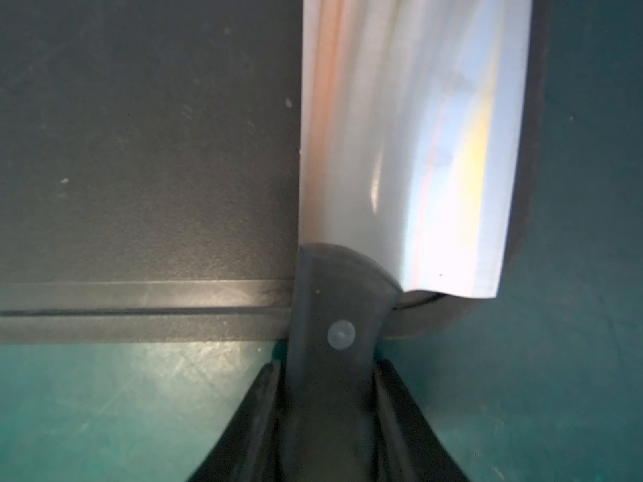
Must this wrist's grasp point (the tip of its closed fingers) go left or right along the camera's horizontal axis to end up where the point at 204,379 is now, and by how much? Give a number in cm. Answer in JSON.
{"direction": "left", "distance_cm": 4.5}

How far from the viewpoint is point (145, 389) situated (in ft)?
0.32

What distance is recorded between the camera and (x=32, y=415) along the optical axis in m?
0.10

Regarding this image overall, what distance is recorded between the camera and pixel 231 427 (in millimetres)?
62

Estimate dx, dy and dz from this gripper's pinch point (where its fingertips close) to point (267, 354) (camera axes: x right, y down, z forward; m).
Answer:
(-0.022, -0.011, 0.001)

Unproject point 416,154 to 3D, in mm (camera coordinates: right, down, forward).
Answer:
(27, -23, 77)

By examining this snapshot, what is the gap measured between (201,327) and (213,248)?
2.6cm

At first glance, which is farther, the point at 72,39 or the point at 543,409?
the point at 543,409

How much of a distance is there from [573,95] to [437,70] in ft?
0.17

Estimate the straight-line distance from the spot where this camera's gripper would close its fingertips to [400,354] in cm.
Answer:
2.7

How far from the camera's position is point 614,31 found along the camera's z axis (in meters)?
0.09

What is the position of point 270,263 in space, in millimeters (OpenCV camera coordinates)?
(-17, 7, 91)

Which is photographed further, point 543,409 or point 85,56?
point 543,409

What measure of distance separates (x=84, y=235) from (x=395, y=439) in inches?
4.24

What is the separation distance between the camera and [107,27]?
7.9cm

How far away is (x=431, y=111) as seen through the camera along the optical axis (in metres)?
0.08

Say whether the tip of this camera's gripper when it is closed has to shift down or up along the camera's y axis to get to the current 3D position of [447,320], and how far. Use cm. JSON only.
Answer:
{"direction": "up", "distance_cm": 2.3}

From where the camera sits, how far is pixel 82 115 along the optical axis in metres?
0.08

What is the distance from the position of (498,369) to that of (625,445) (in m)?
0.06

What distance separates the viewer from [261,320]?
0.09m

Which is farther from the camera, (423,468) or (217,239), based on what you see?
(217,239)

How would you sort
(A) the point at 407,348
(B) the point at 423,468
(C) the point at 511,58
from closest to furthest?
1. (B) the point at 423,468
2. (C) the point at 511,58
3. (A) the point at 407,348

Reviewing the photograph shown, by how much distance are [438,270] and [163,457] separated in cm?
11.8

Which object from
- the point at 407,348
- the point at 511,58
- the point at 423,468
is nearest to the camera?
the point at 423,468

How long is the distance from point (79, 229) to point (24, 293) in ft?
0.10

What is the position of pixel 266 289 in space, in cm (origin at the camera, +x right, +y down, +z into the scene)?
(-1.9, 1.5, 9.3)

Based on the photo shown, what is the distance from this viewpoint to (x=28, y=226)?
8.7 cm
